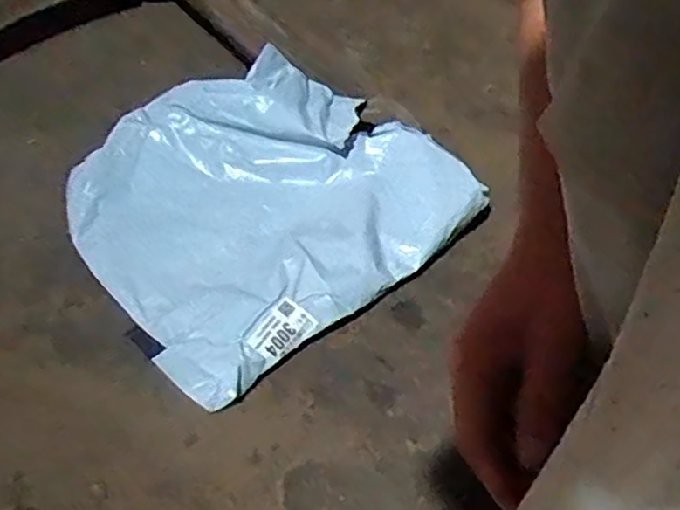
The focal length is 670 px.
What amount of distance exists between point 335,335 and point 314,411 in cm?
8.0

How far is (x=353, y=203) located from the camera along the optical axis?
2.344 feet

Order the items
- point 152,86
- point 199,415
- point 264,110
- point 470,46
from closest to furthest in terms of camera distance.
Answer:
point 199,415, point 264,110, point 470,46, point 152,86

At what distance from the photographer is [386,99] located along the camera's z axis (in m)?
0.857

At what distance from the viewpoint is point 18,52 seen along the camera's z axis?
0.949m

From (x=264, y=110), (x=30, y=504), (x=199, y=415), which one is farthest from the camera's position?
(x=264, y=110)

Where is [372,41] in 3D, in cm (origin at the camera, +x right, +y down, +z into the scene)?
(5.1, -33.4, 105.1)

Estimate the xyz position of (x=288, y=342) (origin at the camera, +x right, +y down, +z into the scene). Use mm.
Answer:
(-46, 78, 599)

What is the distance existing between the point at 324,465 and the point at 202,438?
0.104 metres

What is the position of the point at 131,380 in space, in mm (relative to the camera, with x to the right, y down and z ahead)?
(-182, 109, 588)

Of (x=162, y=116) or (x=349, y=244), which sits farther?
(x=162, y=116)

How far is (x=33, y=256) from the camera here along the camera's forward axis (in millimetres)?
677

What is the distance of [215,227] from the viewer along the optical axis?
69.6 cm

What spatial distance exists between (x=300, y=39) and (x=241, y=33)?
0.111 metres

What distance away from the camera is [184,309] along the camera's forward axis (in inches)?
24.65

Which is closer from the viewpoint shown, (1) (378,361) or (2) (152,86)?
(1) (378,361)

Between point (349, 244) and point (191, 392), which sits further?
point (349, 244)

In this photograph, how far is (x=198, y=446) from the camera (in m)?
0.550

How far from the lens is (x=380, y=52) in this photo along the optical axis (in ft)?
3.429

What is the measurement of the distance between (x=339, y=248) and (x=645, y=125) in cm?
49.9

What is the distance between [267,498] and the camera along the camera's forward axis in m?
0.519

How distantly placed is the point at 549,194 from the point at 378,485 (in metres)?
0.287

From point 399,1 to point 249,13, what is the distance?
27.3 centimetres
